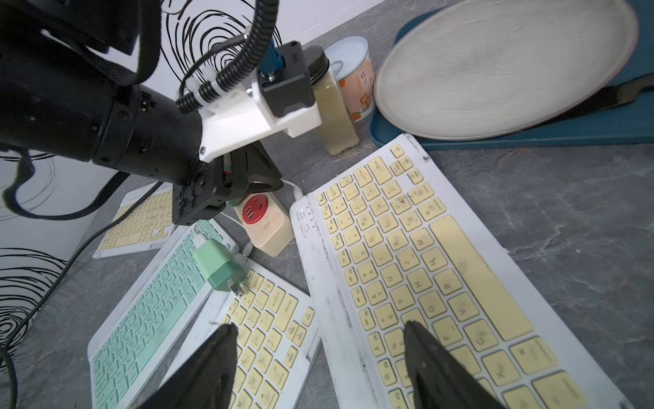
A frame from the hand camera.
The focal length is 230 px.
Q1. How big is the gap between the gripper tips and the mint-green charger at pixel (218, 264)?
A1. About 6.5 inches.

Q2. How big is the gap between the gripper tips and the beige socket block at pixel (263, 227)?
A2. About 6.8 inches.

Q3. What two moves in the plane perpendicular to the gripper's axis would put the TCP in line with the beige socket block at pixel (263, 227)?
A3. Left 2.6 inches / down 1.8 inches.

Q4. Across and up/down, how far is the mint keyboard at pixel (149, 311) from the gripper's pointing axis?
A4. Left 9.3 inches / down 6.9 inches.

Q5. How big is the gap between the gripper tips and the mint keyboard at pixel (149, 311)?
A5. About 13.0 inches.

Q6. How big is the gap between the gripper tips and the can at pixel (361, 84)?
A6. About 10.0 inches.

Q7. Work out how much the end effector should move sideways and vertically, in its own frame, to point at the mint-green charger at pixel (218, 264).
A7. Left 4.0 inches / down 2.5 inches.

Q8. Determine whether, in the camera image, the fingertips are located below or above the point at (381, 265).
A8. Below.

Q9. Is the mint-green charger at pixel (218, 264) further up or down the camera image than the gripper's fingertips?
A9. Up.

